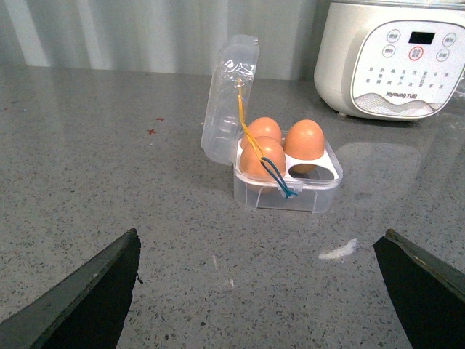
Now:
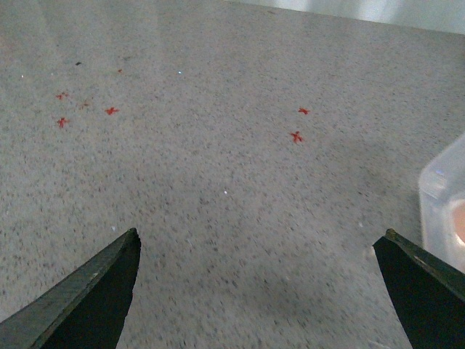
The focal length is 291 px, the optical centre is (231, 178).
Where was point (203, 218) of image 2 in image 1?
[66, 177]
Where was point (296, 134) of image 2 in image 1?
[151, 130]
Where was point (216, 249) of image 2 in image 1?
[74, 190]
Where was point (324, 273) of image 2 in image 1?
[158, 191]
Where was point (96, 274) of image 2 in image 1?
on the gripper
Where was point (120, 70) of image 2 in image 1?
[6, 108]
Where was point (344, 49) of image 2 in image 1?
[199, 89]
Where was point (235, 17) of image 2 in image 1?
[116, 77]
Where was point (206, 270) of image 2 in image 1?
[63, 202]
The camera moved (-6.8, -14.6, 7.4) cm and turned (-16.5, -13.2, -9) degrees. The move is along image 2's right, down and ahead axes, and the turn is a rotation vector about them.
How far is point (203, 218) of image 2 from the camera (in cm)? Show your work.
Same point in image 1: (66, 177)
Lens distortion: small
Without the rotation = (66, 177) rotated by (16.5, 13.2, 9) degrees = (148, 75)
Shift in y = 75 - 218 = -143 px
Pixels from centre = 75 - 178 = -103 px
Depth = (focal length * move down - pixels from centre * move ahead) / shift = (291 * (-14.6) - (-103) * 7.4) / (-143) = (-4248.6 - (-762.2)) / (-143) = -3486.4 / (-143) = 24.4 cm
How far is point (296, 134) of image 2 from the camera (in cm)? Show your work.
Same point in image 1: (151, 130)
Lens distortion: small
Without the rotation = (151, 130) rotated by (16.5, 13.2, 9) degrees = (232, 32)
Shift in y = 32 - 134 = -102 px
Pixels from centre = 32 - 178 = -146 px
Depth = (focal length * move down - pixels from centre * move ahead) / shift = (291 * (-14.6) - (-146) * 7.4) / (-102) = (-4248.6 - (-1080.4)) / (-102) = -3168.2 / (-102) = 31.1 cm
